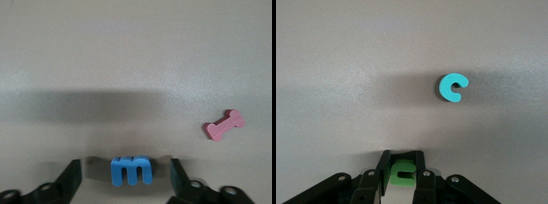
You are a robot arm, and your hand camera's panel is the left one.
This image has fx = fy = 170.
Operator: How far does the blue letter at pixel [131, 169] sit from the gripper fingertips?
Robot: Approx. 0.7 inches.
